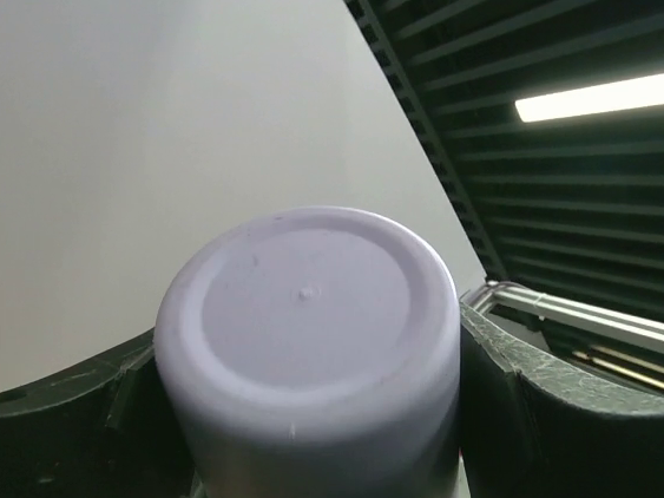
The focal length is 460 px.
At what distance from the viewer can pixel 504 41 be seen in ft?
7.380

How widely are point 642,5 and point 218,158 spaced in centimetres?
182.1

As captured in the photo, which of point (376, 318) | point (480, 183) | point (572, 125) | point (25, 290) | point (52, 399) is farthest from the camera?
point (480, 183)

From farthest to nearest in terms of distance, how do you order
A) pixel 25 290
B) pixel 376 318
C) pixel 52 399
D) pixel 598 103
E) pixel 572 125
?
pixel 572 125 → pixel 598 103 → pixel 25 290 → pixel 376 318 → pixel 52 399

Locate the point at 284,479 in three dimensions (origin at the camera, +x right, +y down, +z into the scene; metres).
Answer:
(-0.009, 0.043, 0.085)

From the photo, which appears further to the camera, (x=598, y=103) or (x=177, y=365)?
(x=598, y=103)

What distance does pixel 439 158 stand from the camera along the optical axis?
10.208 feet

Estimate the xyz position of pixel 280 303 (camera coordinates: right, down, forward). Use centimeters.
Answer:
(-1.1, 1.2, 10.0)

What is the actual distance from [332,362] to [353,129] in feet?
2.447

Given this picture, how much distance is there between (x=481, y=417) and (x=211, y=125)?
0.675m

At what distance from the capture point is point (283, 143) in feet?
2.458

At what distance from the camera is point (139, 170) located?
0.670 meters

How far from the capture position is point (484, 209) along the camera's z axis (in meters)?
3.151

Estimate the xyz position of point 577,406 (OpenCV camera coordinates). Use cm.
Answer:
(3.4, 2.2, 6.2)

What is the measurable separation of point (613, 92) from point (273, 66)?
1.672 meters

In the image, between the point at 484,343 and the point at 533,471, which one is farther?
the point at 484,343

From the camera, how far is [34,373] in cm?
64.6

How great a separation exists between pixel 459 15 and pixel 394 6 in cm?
47.6

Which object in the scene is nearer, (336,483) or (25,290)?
(336,483)

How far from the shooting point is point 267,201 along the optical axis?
0.748 metres

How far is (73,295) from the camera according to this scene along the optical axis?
2.148 ft

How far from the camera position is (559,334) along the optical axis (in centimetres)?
311.9

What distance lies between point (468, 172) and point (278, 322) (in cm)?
313.5
